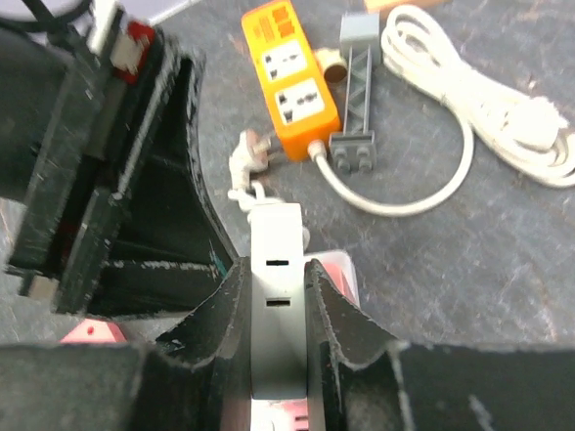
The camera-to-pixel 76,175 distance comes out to 5.0 in.
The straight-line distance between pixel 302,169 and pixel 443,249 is 4.8 in.
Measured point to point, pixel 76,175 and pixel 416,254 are 8.6 in apart.
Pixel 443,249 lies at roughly 11.0 in from the camera.
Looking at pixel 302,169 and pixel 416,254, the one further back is pixel 302,169.
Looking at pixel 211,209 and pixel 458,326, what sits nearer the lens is pixel 211,209.
